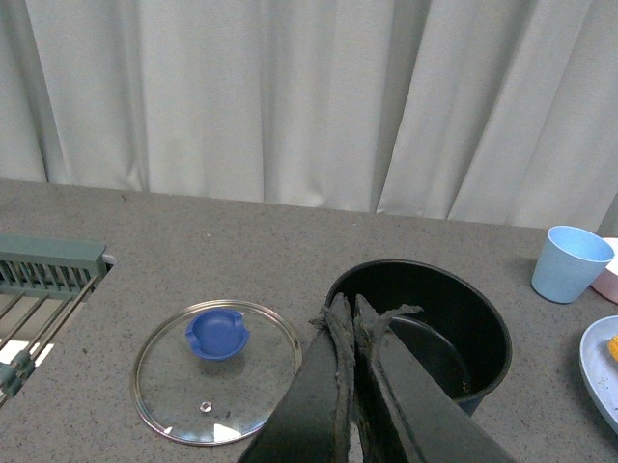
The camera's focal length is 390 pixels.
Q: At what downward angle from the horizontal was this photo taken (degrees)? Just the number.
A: 34
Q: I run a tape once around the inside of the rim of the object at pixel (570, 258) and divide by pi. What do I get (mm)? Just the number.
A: 70
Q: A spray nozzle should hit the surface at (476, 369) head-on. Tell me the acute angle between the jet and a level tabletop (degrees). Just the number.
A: 5
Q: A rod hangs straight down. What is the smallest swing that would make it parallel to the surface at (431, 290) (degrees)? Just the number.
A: 4
